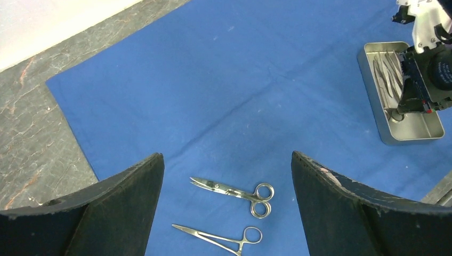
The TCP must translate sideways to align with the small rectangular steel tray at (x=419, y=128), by thirty-four centimetres to the right.
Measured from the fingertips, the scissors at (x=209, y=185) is twenty-four centimetres away.
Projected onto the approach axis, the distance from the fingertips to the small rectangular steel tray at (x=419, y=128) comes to seventeen centimetres.
